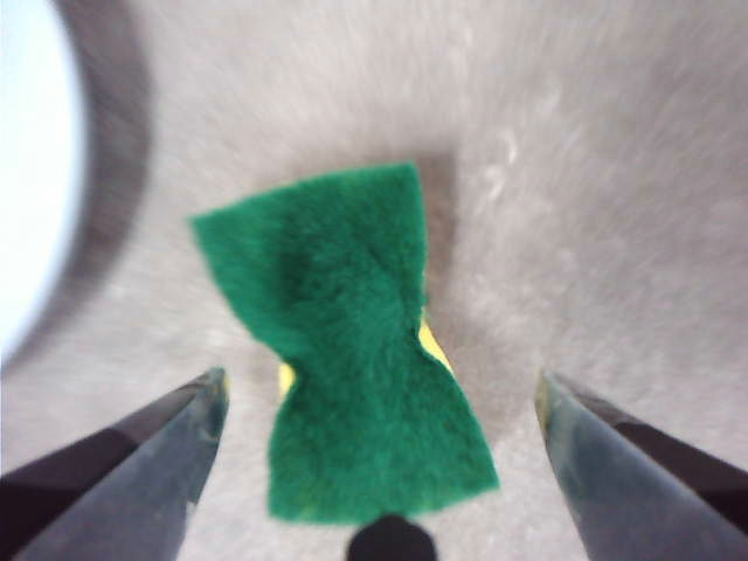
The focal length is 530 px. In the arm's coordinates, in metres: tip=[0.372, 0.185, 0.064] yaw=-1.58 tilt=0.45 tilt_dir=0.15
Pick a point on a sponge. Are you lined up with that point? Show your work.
Sponge: at (352, 352)
Where the gripper would land: (387, 373)
Error right in the picture: about -0.010 m
Error up in the picture: about 0.006 m
Picture right, in the arm's axes = (cos(yaw), sin(yaw)) = (cos(-1.58), sin(-1.58)) = (-0.009, -1.000)
Picture up, in the arm's axes = (-sin(yaw), cos(yaw)) = (1.000, -0.009)
Move = error right * picture right + error up * picture up = -0.010 * (-0.009, -1.000) + 0.006 * (1.000, -0.009) = (0.006, 0.010) m
Target = tip + move = (0.372, 0.185) + (0.006, 0.010) = (0.378, 0.195) m
Length of the move = sqrt(0.006^2 + 0.010^2) = 0.012 m
Lined up (within 0.02 m)? 0.012 < 0.02, so yes
